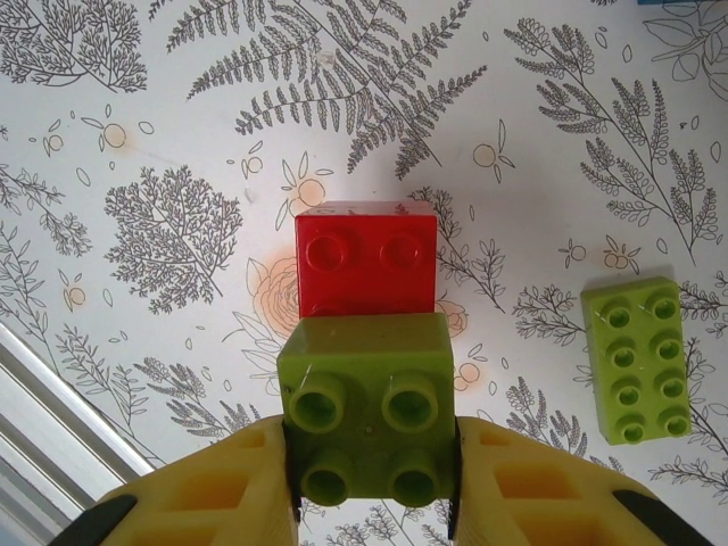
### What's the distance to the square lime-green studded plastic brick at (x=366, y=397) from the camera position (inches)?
3 inches.

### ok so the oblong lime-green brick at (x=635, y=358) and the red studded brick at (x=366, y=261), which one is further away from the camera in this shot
The oblong lime-green brick.

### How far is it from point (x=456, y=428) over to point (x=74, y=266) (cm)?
18 centimeters.

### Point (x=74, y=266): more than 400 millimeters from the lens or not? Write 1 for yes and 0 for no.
0

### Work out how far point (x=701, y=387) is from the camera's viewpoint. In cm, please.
18 centimeters.

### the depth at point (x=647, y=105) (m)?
0.16 meters.

